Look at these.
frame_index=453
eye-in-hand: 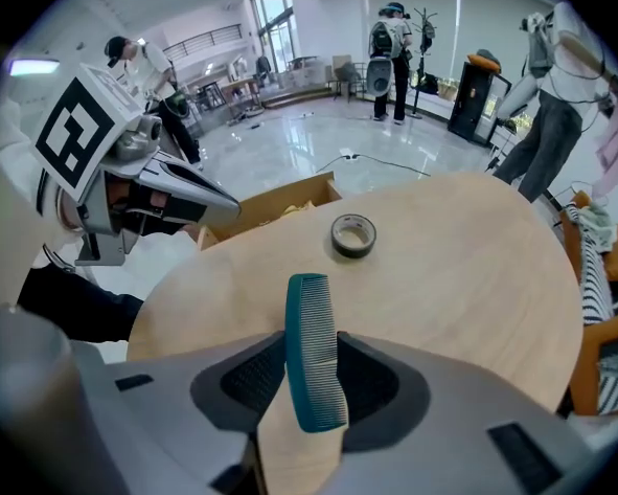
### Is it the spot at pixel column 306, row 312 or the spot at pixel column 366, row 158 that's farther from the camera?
spot at pixel column 366, row 158

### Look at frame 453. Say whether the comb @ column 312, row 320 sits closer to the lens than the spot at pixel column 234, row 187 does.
yes

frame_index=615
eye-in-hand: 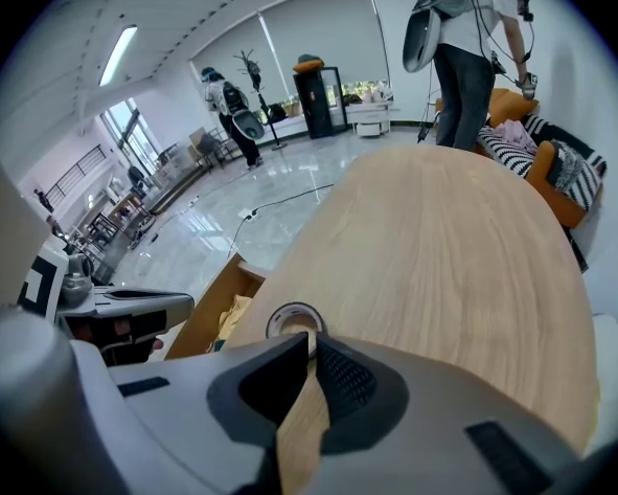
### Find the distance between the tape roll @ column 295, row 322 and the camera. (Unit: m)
0.151

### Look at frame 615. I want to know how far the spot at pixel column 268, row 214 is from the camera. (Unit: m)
1.141

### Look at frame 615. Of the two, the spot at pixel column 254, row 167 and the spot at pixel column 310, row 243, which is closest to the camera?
spot at pixel column 310, row 243

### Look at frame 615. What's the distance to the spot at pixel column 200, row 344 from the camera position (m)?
0.258

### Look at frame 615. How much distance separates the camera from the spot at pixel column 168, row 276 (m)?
1.034

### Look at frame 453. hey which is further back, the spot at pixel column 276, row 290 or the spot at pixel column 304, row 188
spot at pixel column 304, row 188

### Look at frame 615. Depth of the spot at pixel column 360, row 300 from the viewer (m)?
0.149

